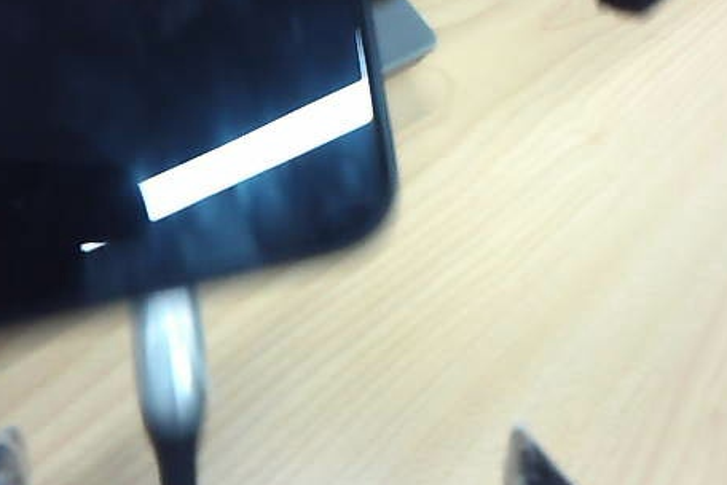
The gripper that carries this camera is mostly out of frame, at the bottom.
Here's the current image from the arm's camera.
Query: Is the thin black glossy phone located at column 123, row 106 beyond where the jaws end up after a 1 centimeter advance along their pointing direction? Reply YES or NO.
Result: YES.
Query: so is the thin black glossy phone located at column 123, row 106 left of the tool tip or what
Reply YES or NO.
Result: YES.
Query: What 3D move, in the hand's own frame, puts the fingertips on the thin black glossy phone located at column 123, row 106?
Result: 0.7 inches to the left; 1.6 inches up; 1.0 inches forward.
